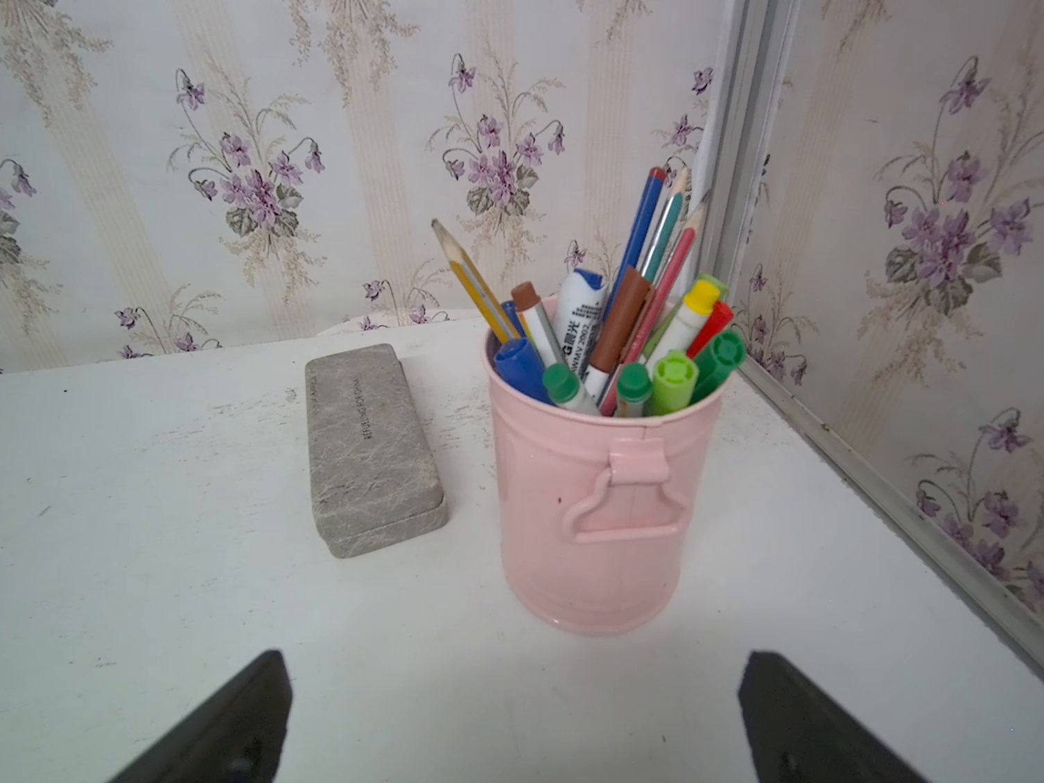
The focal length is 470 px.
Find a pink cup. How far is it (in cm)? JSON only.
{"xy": [595, 480], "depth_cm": 16.6}
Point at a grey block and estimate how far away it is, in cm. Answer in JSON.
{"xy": [377, 495], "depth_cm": 24.4}
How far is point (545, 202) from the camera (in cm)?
46.8
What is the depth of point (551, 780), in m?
0.174
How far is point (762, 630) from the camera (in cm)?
21.4
